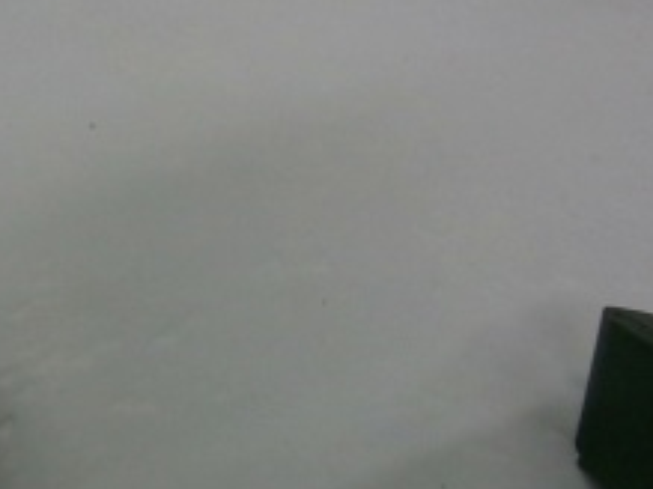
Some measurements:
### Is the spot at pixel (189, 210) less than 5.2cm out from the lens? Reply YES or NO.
NO

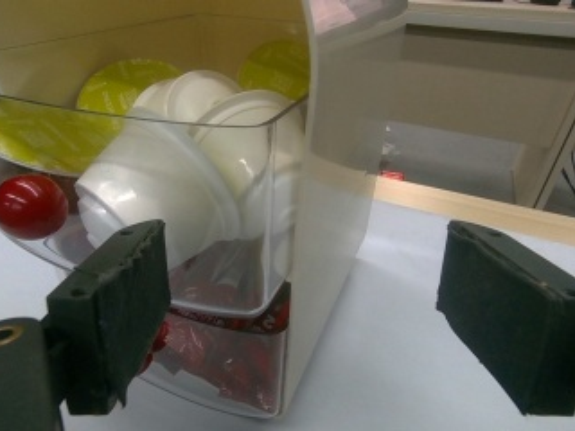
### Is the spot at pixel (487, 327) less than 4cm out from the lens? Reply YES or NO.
NO

